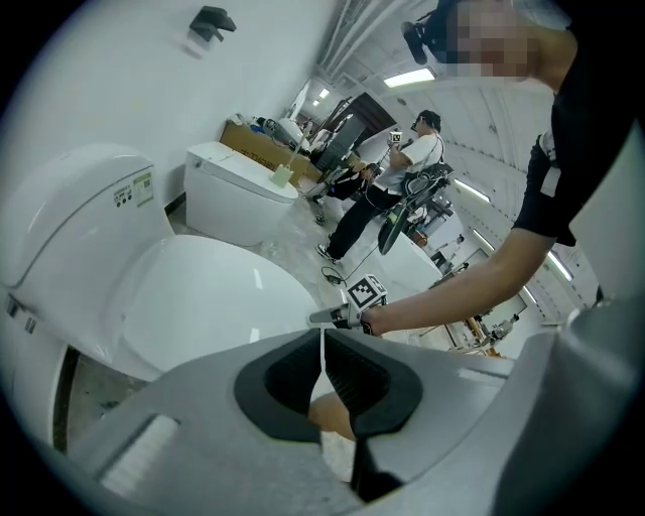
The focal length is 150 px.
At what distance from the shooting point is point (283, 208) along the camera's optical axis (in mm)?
900

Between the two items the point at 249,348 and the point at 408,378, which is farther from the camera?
the point at 249,348

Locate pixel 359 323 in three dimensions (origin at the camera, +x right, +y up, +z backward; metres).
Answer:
(0.082, -0.159, -0.330)

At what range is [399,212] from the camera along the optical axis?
1059mm

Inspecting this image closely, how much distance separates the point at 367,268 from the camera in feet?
6.643

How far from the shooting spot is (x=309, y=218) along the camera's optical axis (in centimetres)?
204.0

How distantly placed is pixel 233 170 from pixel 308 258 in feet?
3.082

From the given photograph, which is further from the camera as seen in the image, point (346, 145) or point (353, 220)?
point (346, 145)

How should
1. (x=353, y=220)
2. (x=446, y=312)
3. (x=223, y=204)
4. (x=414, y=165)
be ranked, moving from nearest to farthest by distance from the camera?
(x=446, y=312), (x=223, y=204), (x=414, y=165), (x=353, y=220)

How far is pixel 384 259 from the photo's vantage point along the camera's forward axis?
2.395 m

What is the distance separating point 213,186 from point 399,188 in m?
1.210

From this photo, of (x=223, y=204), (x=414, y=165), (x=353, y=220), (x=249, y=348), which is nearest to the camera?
(x=249, y=348)

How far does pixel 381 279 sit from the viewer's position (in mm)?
2054

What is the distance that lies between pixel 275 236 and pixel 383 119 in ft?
15.378

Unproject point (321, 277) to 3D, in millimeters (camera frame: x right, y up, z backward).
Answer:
(-14, -206, -1324)

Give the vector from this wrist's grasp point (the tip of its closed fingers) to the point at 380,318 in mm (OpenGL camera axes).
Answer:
(119, -92, -205)

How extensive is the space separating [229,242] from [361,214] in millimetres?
1038

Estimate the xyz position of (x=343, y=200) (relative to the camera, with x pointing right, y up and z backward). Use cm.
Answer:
(29.7, 82.3, -223.4)

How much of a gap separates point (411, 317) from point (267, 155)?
1.501 m

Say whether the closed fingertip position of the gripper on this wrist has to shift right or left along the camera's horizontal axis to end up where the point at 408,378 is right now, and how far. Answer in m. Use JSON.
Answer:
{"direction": "right", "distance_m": 0.026}

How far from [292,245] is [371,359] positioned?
1.364 metres

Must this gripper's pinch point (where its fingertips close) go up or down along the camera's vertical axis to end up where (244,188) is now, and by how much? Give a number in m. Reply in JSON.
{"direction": "up", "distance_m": 0.398}

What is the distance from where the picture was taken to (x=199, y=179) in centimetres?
62.5

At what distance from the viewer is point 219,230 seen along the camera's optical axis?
87.3 centimetres

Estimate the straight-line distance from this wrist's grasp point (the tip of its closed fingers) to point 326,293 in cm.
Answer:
113.1

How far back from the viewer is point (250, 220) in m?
0.865

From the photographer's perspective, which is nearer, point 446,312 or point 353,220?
point 446,312
